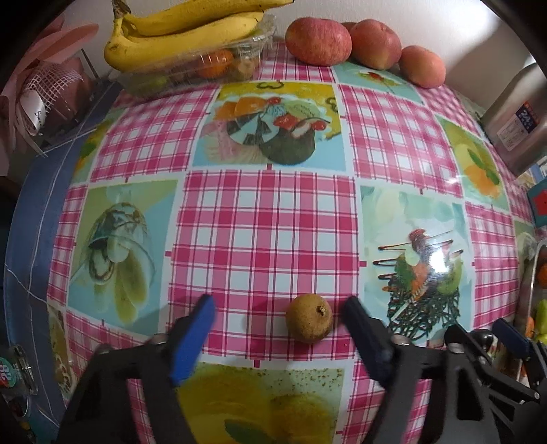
Q1. Camera distance of the small brown fruit seen at (309, 318) in centimetres?
A1. Roughly 9.8 cm from the viewpoint.

Q2. Which has the larger depth value, the spot at (298, 334) or the spot at (346, 246)?
A2. It's the spot at (346, 246).

Q3. Can you tell how far the checked tablecloth seen at (267, 222) is from the camera in centimetres?
A3. Close to 13.3 cm.

